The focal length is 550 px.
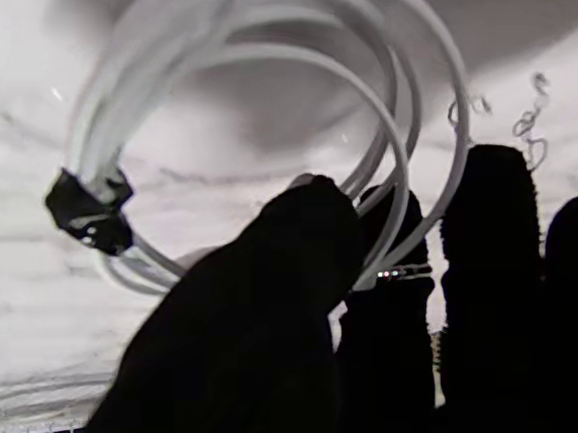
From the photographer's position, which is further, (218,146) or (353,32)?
(218,146)

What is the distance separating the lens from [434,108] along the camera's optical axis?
0.127 m

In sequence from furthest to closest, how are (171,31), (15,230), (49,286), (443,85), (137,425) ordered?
(49,286) > (15,230) > (443,85) > (171,31) > (137,425)

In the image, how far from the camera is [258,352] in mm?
68

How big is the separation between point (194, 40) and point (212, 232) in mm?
92

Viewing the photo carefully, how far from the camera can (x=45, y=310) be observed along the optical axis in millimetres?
227

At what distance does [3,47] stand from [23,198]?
0.180 ft

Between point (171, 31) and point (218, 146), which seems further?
point (218, 146)

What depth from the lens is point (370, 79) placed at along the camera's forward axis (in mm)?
112

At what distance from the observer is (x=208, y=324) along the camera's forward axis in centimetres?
7.1

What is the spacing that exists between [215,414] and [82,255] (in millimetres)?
130

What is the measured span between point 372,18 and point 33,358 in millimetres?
271

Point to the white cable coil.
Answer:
(258,103)

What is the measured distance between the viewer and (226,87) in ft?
0.357

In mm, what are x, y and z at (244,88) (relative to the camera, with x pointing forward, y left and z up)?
(111, 8, 25)

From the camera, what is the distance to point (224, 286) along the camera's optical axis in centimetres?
7.6

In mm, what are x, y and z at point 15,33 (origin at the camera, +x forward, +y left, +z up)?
(91, 39, 27)

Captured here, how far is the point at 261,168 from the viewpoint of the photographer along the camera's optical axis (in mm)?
145
